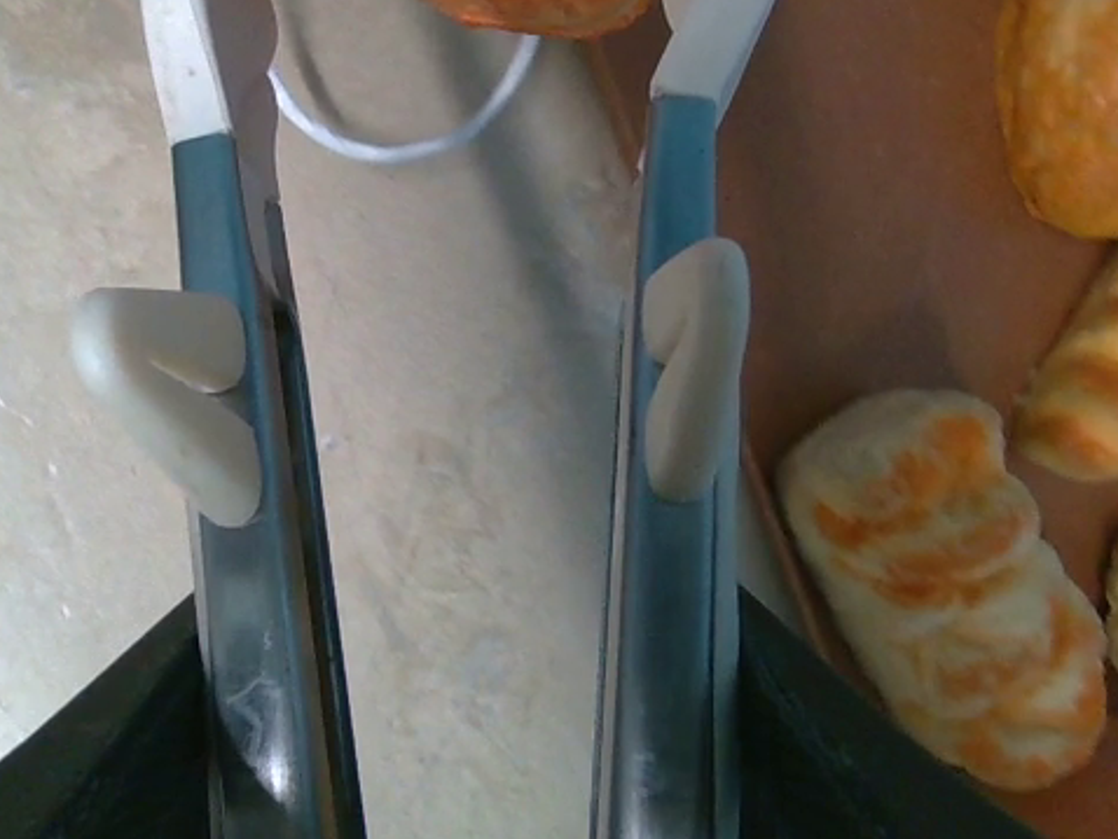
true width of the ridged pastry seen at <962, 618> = 57 mm
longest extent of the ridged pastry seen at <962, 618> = 113 mm
